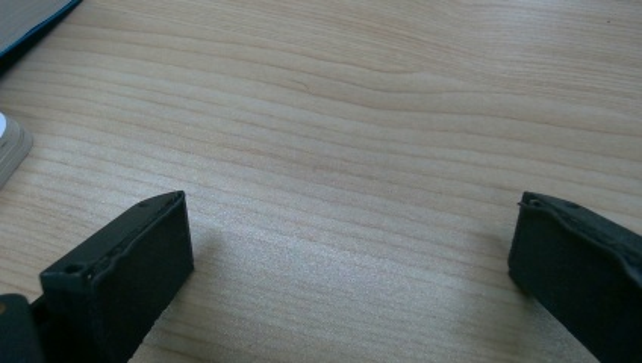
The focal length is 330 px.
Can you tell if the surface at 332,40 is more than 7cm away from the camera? Yes
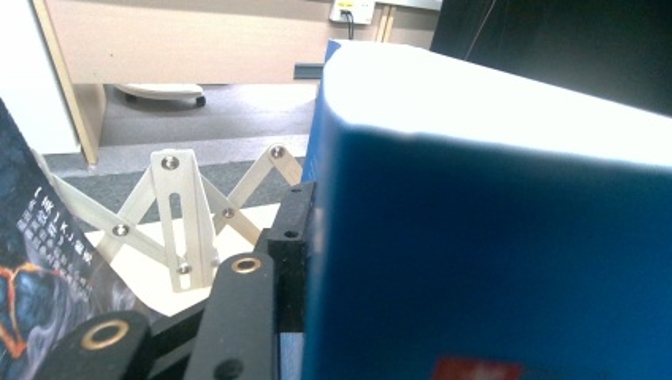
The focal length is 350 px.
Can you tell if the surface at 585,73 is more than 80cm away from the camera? Yes
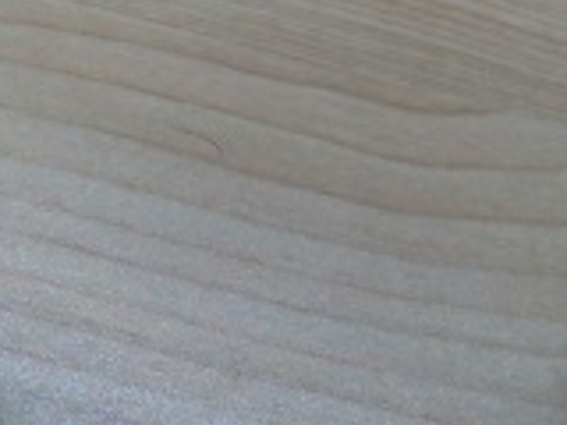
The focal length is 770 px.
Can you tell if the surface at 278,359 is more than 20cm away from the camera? No
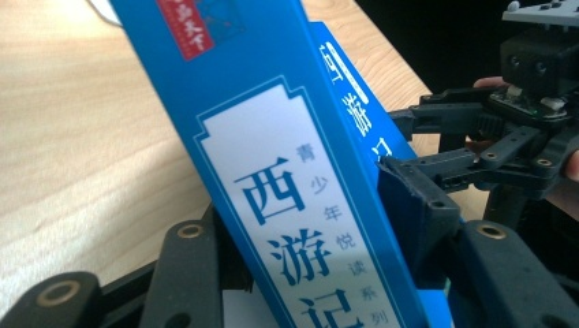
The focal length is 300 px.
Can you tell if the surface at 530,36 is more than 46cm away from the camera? No
